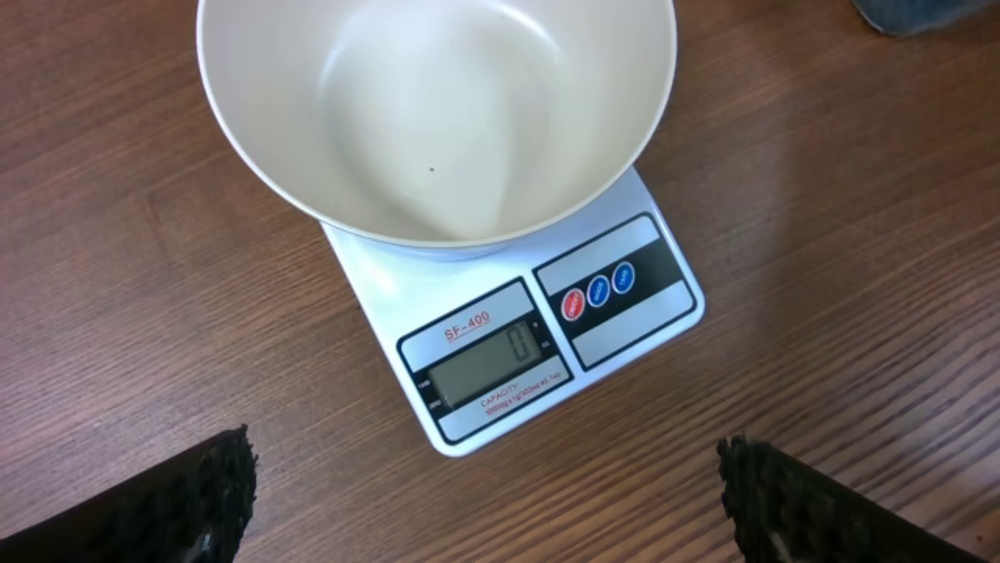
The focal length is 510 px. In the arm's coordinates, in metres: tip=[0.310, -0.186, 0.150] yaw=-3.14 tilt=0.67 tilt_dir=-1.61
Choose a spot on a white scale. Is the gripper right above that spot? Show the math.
White scale: pixel (508, 326)
Where the gripper would land: (486, 419)
Offset right in the picture ≈ 0.009 m
Offset up in the picture ≈ 0.043 m
Picture right, in the arm's axes = (cos(yaw), sin(yaw)) = (cos(-3.14), sin(-3.14)) = (-1.000, -0.002)
Picture up, in the arm's axes = (-sin(yaw), cos(yaw)) = (0.002, -1.000)
Move = offset right × picture right + offset up × picture up = 0.009 × (-1.000, -0.002) + 0.043 × (0.002, -1.000) = (-0.009, -0.043) m
Goal = tip + move = (0.310, -0.186) + (-0.009, -0.043) = (0.301, -0.229) m
Length of the move = √((-0.009)² + (-0.043)²) = 0.044 m
Lined up (within 0.02 m)? 0.044 ≥ 0.02, so no
